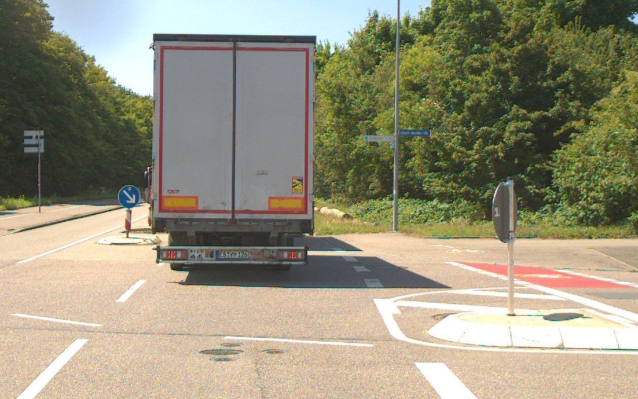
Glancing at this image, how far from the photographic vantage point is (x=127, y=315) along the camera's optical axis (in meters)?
10.9

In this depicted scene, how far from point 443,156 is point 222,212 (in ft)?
71.0

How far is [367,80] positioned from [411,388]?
4654 cm

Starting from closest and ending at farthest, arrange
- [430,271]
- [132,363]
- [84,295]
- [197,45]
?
1. [132,363]
2. [84,295]
3. [197,45]
4. [430,271]

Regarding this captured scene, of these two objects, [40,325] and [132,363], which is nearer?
[132,363]

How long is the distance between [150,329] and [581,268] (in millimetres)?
11592

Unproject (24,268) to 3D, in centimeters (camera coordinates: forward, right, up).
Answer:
(1691, -543, -122)

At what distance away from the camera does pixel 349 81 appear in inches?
2180

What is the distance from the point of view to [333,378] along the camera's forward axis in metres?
7.52

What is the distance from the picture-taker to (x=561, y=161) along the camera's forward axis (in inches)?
1167

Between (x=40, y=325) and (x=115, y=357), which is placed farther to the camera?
(x=40, y=325)

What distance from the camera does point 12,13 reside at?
66.4m

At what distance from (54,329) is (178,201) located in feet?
14.4

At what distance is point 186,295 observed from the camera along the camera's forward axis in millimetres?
13116

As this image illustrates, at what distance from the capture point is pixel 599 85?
31996 mm

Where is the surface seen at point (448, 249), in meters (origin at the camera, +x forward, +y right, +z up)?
(23.11, 3.14, -1.15)

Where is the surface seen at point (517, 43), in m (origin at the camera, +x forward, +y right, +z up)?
(33.76, 7.02, 5.30)

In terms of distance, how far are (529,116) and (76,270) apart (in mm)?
19819

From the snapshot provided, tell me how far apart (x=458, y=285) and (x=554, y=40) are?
2456 centimetres

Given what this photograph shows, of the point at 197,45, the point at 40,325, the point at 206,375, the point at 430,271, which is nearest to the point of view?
the point at 206,375

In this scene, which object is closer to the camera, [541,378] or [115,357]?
[541,378]

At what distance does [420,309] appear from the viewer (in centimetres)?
1163

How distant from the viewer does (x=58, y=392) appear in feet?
22.4
